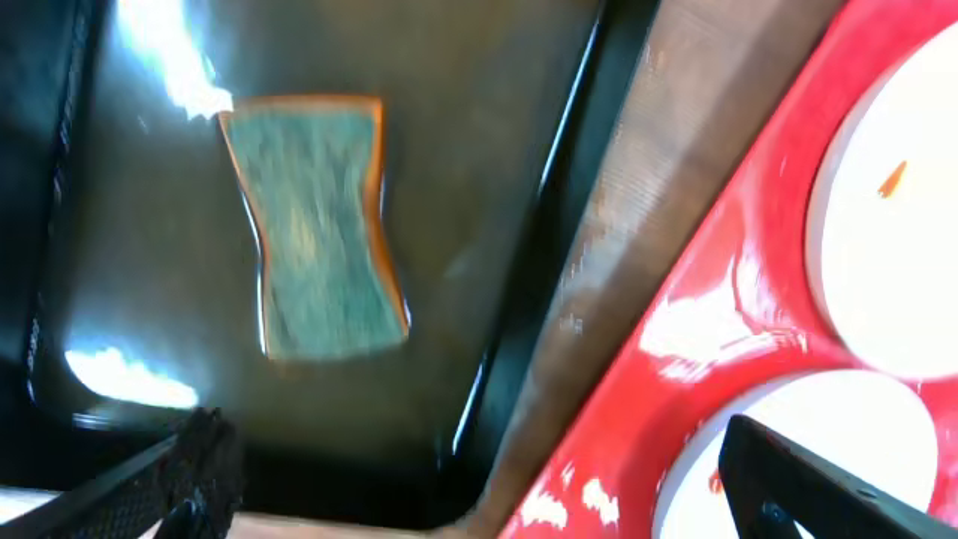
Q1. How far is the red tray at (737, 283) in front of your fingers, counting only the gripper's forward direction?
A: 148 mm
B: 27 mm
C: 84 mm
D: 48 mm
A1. A

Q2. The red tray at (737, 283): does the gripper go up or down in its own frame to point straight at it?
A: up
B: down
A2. B

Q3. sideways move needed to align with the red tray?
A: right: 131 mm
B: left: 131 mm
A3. A

